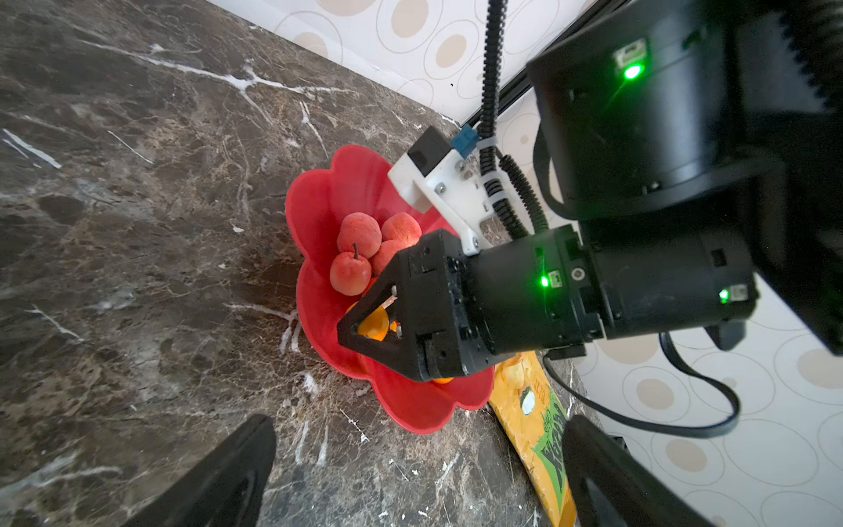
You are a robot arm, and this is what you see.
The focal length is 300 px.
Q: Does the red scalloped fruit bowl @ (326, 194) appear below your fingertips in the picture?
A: No.
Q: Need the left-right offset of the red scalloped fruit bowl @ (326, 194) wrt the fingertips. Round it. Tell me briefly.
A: About 0.08 m to the left.
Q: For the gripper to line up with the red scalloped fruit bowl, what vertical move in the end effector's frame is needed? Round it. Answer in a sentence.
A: Nudge it 0.02 m up.
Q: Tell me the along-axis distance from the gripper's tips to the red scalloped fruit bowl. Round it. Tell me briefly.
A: 0.19 m or so.
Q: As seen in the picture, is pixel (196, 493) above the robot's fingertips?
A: No.
